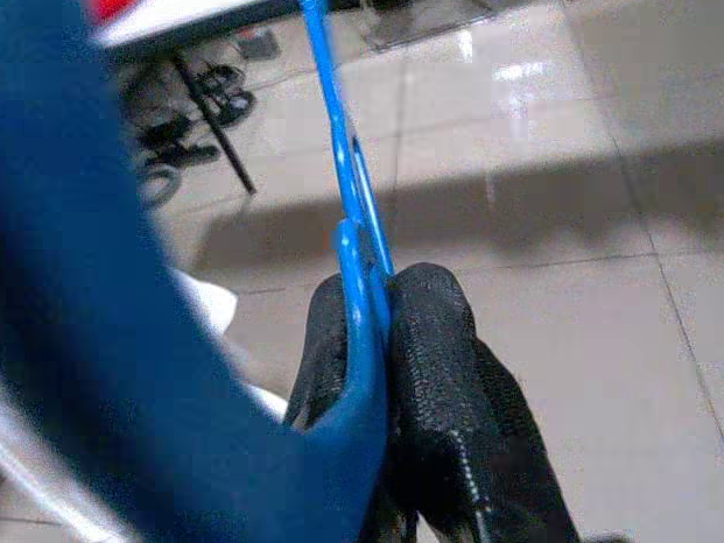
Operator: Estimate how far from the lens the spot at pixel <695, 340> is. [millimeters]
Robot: 842 mm
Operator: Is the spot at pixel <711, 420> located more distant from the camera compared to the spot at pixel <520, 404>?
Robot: yes
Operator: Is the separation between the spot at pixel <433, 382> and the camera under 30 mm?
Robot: no
